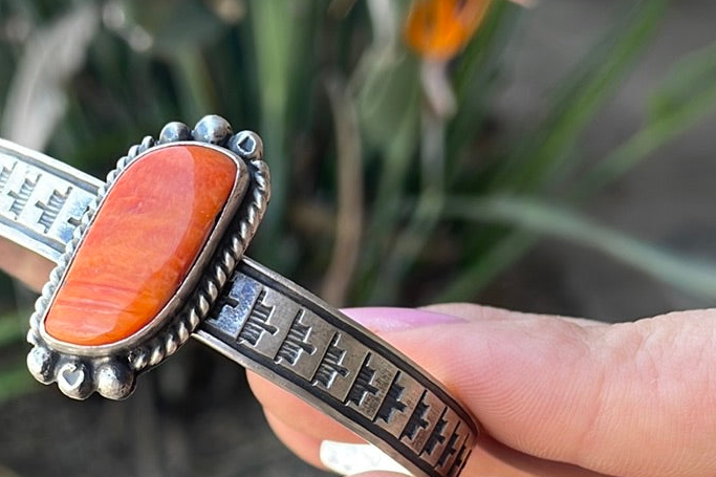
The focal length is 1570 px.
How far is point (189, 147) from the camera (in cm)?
15.8
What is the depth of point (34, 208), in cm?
15.8
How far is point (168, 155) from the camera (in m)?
0.157
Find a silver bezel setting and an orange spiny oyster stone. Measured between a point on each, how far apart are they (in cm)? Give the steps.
Silver bezel setting: pixel (182, 301), depth ≈ 15.1 cm
Orange spiny oyster stone: pixel (142, 243), depth ≈ 15.3 cm
Offset in the image plane ≈ 0.7 cm
Depth offset = 15.3 - 15.1 = 0.2 cm
Total distance = sqrt(offset in the image plane^2 + depth offset^2) = sqrt(0.7^2 + 0.2^2) = 0.7 cm
